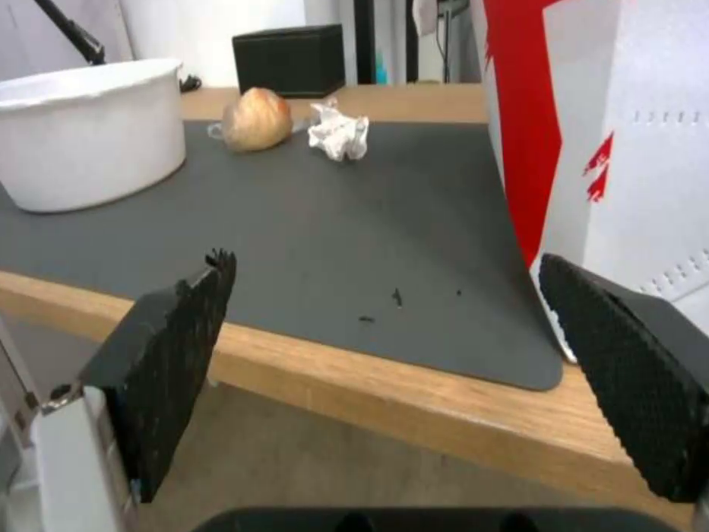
Prompt: what depth is the point at (371, 57) at
Response: The range from the camera to the point at (371, 57) is 95.3 cm.

Prompt: How far does the camera sit from the point at (655, 275)?
Response: The depth of the point at (655, 275) is 16.8 cm.

Prompt: Depth estimate for the point at (314, 149), please.
Response: The point at (314, 149) sits 49.9 cm from the camera.

Prompt: Checking: how far is the point at (269, 79) from my camera right now?
Response: The camera is separated from the point at (269, 79) by 76.7 cm.

